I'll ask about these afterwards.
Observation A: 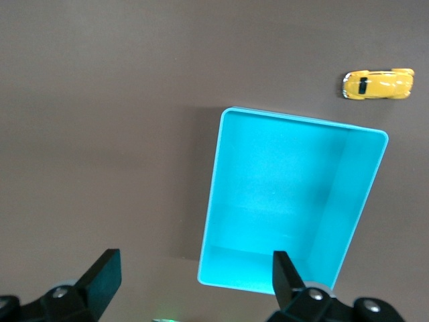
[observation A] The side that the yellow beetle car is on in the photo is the right.
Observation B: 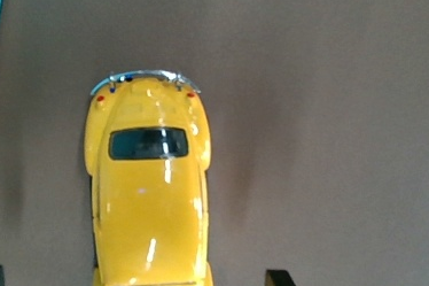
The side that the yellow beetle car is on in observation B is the left.
